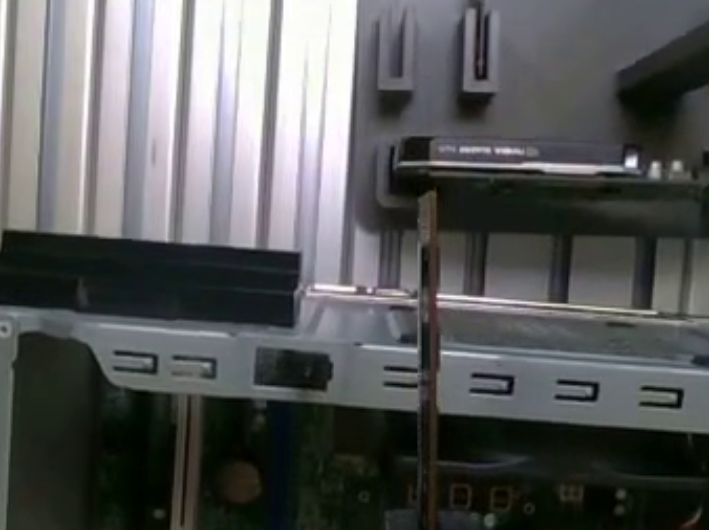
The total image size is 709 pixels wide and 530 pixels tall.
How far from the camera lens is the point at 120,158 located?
378 millimetres

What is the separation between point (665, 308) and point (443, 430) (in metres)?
0.193

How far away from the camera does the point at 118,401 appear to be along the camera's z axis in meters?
0.369

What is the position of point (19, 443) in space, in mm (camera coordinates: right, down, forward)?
(-91, 49, 226)

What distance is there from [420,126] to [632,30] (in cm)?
10.4

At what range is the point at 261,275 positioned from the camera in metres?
0.239

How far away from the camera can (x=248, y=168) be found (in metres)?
0.378

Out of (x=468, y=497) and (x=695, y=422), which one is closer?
(x=695, y=422)

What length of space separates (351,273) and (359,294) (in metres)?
0.017

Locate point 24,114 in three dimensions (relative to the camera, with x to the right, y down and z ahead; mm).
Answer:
(-149, -68, 377)

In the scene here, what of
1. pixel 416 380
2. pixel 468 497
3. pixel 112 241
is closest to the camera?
pixel 416 380

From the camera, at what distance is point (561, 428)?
0.747 ft

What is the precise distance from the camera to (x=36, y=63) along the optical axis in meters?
0.376

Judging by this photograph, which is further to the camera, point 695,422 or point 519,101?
point 519,101

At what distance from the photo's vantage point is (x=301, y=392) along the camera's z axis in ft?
0.693

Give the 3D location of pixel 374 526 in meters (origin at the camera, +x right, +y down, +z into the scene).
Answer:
(0.009, 0.118, 0.371)

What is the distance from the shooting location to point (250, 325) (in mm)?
222

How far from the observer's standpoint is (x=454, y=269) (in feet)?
1.247

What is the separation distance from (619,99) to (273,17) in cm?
16.0

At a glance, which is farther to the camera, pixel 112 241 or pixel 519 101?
pixel 519 101

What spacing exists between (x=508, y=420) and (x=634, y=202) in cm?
18.0

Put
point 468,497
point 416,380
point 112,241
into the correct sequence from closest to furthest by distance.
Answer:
point 416,380 → point 112,241 → point 468,497

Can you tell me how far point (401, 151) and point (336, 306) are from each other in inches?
2.46
